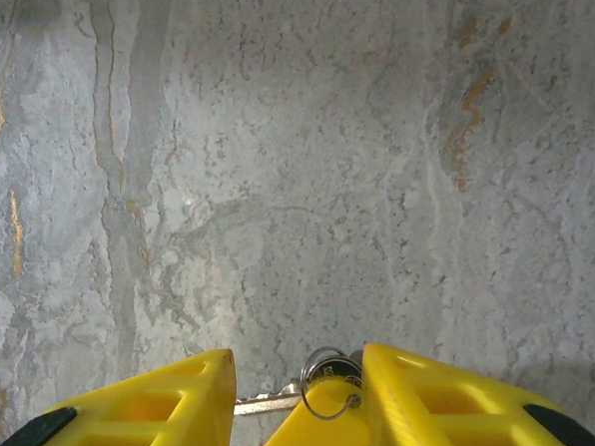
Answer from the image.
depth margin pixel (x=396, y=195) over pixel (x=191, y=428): 0.046 m.
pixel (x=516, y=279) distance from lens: 0.102 m.
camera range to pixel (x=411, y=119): 0.107 m.
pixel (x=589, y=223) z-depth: 0.100 m.
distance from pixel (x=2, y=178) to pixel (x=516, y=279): 0.158 m.
